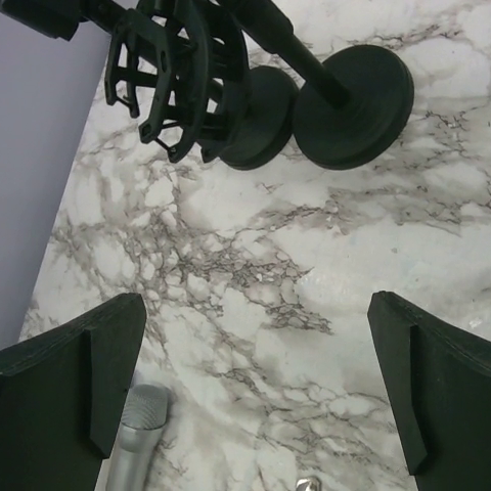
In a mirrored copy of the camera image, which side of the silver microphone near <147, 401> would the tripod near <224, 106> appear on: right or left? left
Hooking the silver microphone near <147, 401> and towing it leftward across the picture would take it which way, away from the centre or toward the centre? away from the centre
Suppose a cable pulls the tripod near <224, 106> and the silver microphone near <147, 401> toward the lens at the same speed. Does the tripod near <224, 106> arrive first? yes
